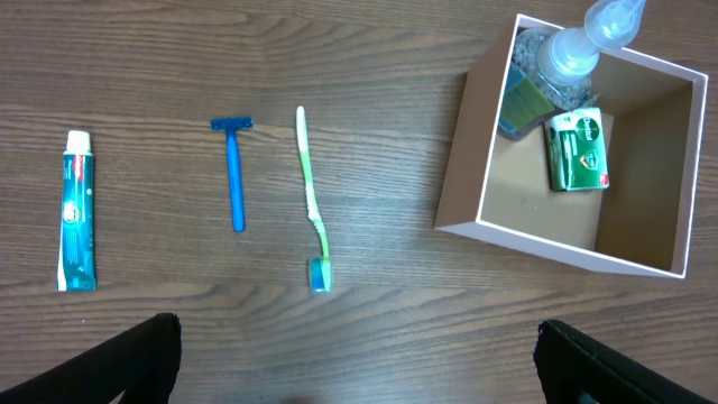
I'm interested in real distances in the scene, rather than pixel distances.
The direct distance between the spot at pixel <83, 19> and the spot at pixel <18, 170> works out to 16 cm.
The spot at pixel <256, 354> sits 35 cm from the camera.
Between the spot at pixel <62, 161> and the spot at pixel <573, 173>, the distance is 51 cm.
